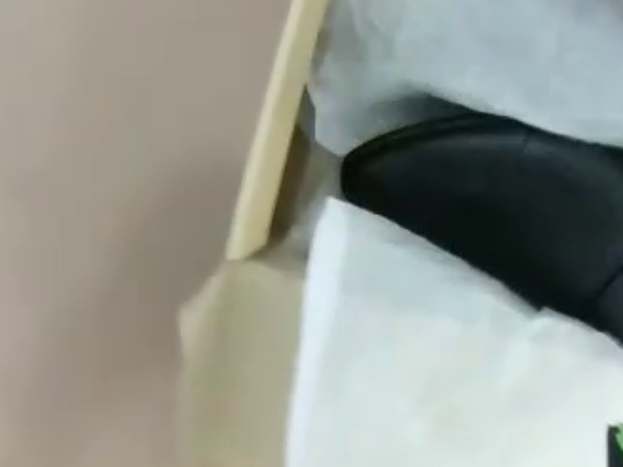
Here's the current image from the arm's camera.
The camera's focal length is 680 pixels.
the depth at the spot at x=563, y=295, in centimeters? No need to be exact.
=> 30cm
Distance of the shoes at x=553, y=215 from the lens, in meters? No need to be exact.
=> 0.29m
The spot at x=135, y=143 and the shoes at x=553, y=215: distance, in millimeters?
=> 252mm
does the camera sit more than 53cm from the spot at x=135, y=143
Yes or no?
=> no
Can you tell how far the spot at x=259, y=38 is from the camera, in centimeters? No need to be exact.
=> 40cm
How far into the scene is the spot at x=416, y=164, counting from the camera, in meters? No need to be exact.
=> 0.31m
